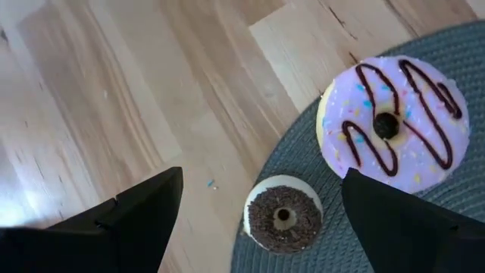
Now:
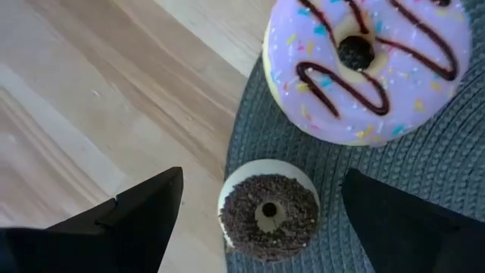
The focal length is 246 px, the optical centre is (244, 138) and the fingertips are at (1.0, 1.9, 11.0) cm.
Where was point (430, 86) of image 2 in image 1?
[429, 168]
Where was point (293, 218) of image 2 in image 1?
[302, 225]
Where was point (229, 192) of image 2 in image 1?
[262, 191]
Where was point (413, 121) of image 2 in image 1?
[409, 188]
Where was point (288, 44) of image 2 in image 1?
[342, 105]
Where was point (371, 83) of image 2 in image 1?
[390, 152]
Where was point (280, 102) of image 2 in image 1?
[321, 142]
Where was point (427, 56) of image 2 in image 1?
[434, 148]
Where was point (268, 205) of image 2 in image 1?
[283, 212]
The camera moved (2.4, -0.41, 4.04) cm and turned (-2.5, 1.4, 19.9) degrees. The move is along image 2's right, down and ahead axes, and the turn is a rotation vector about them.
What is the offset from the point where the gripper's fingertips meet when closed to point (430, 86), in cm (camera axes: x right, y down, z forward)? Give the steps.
Same point in image 1: (429, 168)
Lens distortion: small, but the point shifts too little to triangulate reliably
Depth ≈ 9.4 cm
Right of the camera = (x - centre x) * depth / focal length = (430 - 244) * 9.4 / 246 = 7.1 cm
Down from the camera = (y - centre y) * depth / focal length = (86 - 138) * 9.4 / 246 = -2.0 cm
From the fingertips = (right, down, depth) - fingertips = (7.1, -2.0, 9.4) - (1.0, 1.9, 11.0) = (6.1, -3.9, -1.6) cm
If I closed now, would that point be between the fingertips? no
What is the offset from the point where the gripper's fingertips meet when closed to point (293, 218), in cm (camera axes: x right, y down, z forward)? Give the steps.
Same point in image 1: (302, 225)
Lens distortion: small
Without the rotation = (302, 225) rotated by (2.5, -1.4, -19.9) degrees = (319, 189)
Parallax in y = 189 - 218 = -29 px
Pixels from centre = 189 - 138 = 51 px
Depth = (focal length * move down - pixels from centre * move ahead) / parallax = (246 * (-0.41) - 51 * 4.04) / (-29) = (-100.86 - 206.04) / (-29) = -306.9 / (-29) = 10.6 cm
Right of the camera = (x - centre x) * depth / focal length = (293 - 244) * 10.6 / 246 = 2.1 cm
Down from the camera = (y - centre y) * depth / focal length = (218 - 138) * 10.6 / 246 = 3.4 cm
From the fingertips = (right, down, depth) - fingertips = (2.1, 3.4, 10.6) - (1.0, 1.9, 11.0) = (1.1, 1.5, -0.4) cm
If I closed now, would that point be between the fingertips? maybe
